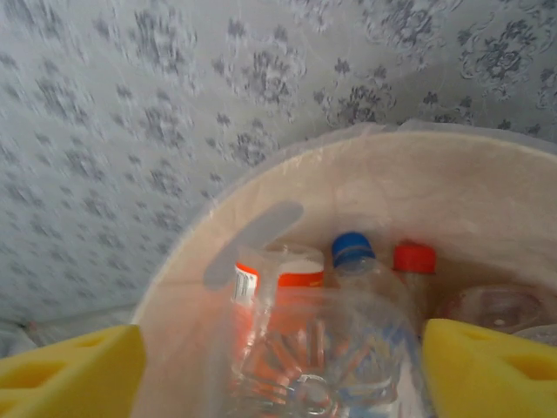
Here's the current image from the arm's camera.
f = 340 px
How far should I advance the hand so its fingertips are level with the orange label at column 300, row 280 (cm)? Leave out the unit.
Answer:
9.8
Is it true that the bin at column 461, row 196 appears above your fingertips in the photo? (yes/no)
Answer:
Yes
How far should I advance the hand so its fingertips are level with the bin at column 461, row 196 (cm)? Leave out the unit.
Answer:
12.3
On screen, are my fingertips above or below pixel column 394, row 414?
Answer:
Above
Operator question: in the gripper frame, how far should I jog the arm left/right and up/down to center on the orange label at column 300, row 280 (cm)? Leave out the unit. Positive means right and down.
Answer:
1.2, 5.5
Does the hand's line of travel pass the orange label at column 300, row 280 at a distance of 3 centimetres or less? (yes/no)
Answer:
No
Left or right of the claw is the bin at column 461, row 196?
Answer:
right
